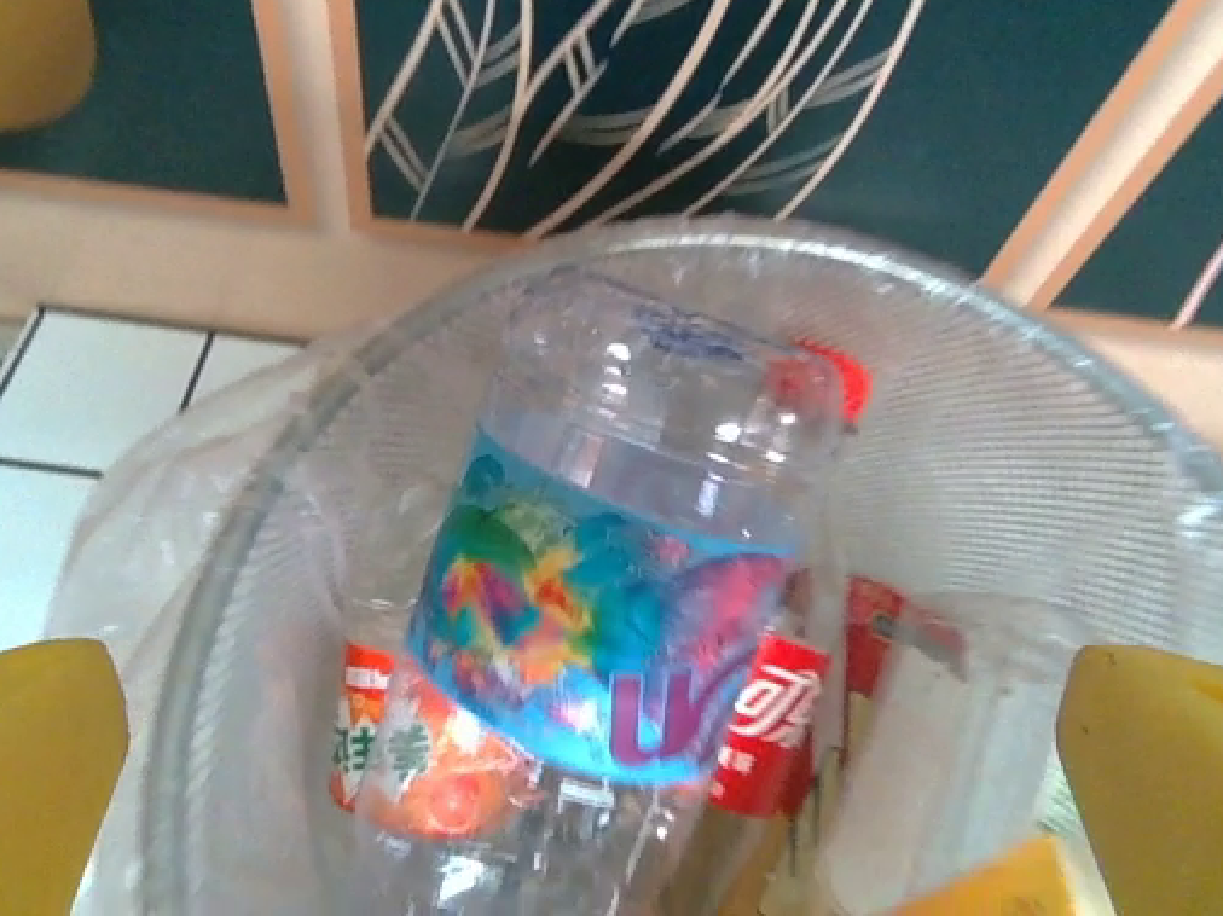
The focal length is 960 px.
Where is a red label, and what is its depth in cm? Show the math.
Position in the image: (762, 745)
Edge pixels: (747, 813), (804, 644)
Apparent span = sqrt((804 - 747)**2 + (813 - 644)**2) = 178 px
Real span ~ 4.5 cm
Distance from the camera = focal length * real span / apparent span = 960 * 4.5 / 178 = 24.3 cm
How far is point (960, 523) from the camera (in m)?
0.288
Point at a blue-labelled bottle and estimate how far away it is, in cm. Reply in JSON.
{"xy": [622, 685], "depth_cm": 17.0}
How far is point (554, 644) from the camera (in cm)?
17.2
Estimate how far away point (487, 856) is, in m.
0.241
